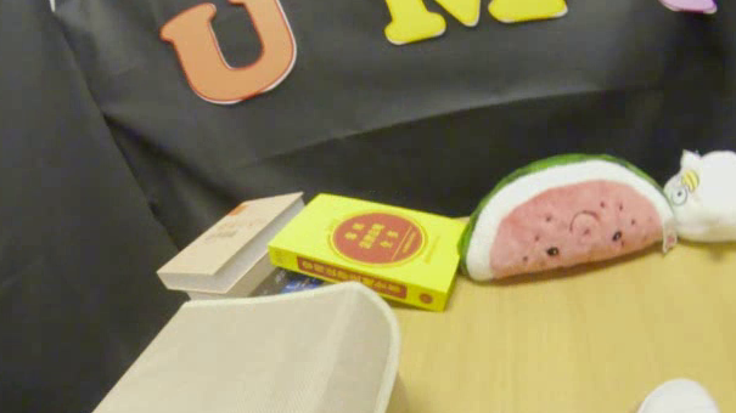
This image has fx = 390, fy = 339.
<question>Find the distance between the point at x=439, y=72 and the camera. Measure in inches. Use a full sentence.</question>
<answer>From where the picture was taken, the point at x=439, y=72 is about 26.5 inches away.</answer>
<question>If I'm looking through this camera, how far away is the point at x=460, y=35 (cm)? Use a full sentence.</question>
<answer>The distance from the camera to the point at x=460, y=35 is 63.0 centimetres.</answer>
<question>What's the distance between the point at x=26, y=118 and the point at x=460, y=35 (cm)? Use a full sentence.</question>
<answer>A string stretched from the point at x=26, y=118 to the point at x=460, y=35 would measure 99.6 centimetres.</answer>
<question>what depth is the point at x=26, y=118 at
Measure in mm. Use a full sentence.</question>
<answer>The point at x=26, y=118 appears at a camera distance of 669 millimetres.</answer>
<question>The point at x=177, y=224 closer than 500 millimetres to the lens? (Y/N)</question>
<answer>N</answer>
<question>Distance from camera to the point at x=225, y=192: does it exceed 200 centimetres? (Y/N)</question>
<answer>N</answer>
